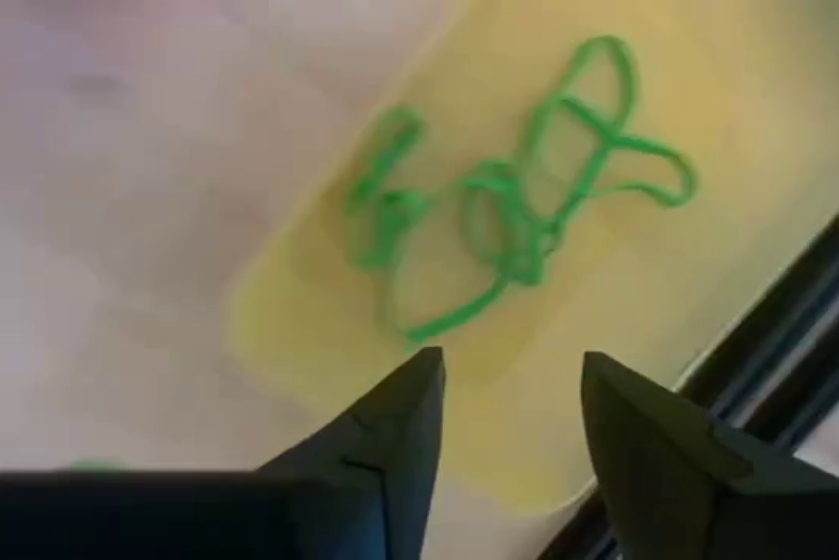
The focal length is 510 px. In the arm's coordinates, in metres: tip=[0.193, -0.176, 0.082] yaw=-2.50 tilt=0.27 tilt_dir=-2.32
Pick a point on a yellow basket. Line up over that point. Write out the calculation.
Yellow basket: pixel (779, 203)
Going straight down, the gripper lands at: (432, 258)
Error right in the picture ≈ 0.163 m
Error up in the picture ≈ 0.016 m
Picture right, in the arm's axes = (cos(yaw), sin(yaw)) = (cos(-2.50), sin(-2.50)) = (-0.801, -0.598)
Picture up, in the arm's axes = (-sin(yaw), cos(yaw)) = (0.598, -0.801)
Move = error right × picture right + error up × picture up = 0.163 × (-0.801, -0.598) + 0.016 × (0.598, -0.801) = (-0.121, -0.110) m
Target = tip + move = (0.193, -0.176) + (-0.121, -0.110) = (0.072, -0.286) m
Length of the move = √((-0.121)² + (-0.110)²) = 0.164 m
Lined up before moving (within 0.02 m)? 0.164 ≥ 0.02, so no
